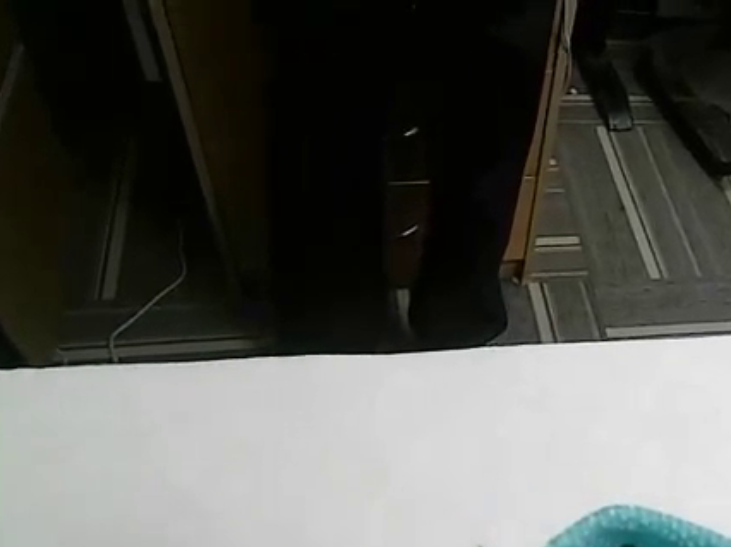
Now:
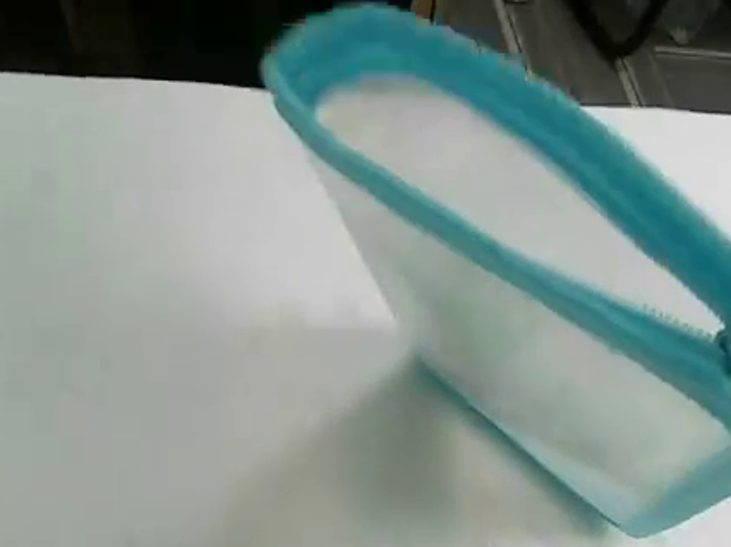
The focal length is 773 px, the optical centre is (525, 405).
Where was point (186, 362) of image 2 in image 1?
out of view
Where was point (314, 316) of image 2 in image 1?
out of view
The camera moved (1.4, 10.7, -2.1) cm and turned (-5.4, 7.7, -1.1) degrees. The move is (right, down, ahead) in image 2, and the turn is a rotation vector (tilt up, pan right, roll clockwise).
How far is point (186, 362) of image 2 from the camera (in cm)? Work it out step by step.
Same point in image 1: out of view, so can't triangulate
Depth by eye ≈ 30.4 cm
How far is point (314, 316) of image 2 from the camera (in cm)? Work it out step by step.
Same point in image 1: out of view, so can't triangulate
Depth by eye ≈ 32.7 cm
